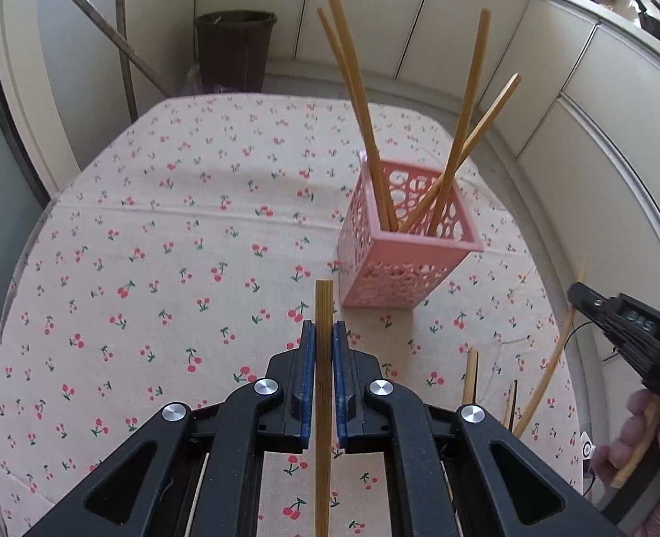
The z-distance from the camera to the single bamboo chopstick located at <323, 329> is 117 mm.
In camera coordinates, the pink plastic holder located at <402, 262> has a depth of 185 mm.
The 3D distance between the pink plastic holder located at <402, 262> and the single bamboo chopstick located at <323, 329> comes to 88 mm.
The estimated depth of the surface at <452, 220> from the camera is 199 mm.
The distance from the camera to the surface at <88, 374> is 164 mm.
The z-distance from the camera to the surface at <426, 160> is 373 mm.
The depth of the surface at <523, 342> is 260 mm.
